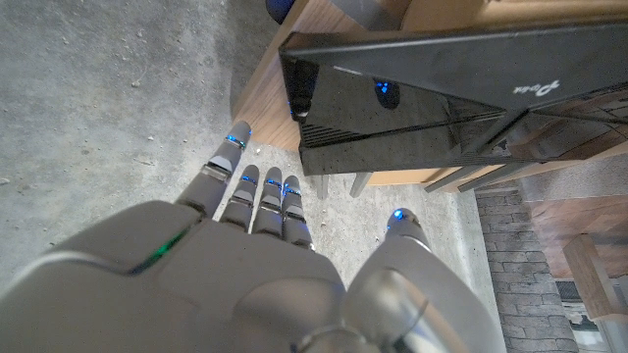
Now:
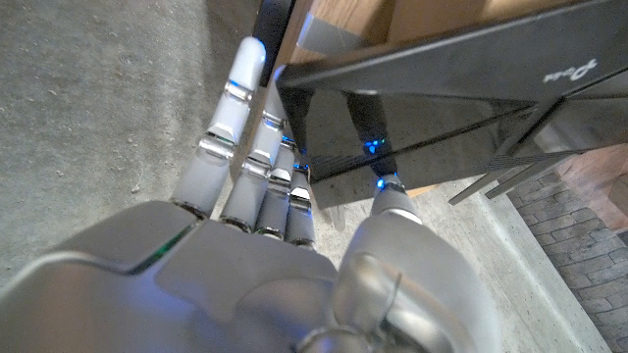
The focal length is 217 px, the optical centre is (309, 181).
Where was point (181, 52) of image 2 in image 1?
out of view
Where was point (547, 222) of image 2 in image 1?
[503, 252]
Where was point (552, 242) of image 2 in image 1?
[500, 271]
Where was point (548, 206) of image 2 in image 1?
[509, 240]
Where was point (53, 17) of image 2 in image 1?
out of view
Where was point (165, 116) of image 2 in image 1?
[180, 23]
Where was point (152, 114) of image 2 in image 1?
[167, 16]
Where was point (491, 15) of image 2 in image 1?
[485, 20]
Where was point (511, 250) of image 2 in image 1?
[464, 267]
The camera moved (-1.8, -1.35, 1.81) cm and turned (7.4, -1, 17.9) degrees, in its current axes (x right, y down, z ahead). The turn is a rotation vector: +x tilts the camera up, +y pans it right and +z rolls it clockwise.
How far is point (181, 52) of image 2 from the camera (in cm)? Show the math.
Same point in image 1: out of view, so can't triangulate
Depth: about 38.2 cm
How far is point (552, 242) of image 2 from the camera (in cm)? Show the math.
Same point in image 1: (500, 271)
Lens distortion: small, but non-square pixels can throw off triangulation
Depth: about 53.3 cm
